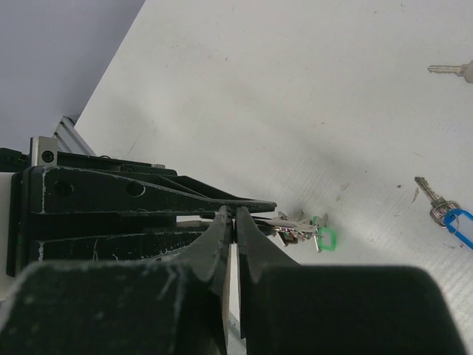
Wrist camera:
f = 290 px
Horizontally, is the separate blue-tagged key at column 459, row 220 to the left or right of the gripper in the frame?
Right
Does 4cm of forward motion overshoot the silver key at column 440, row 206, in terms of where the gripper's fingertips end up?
No
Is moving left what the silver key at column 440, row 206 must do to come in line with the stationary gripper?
Yes
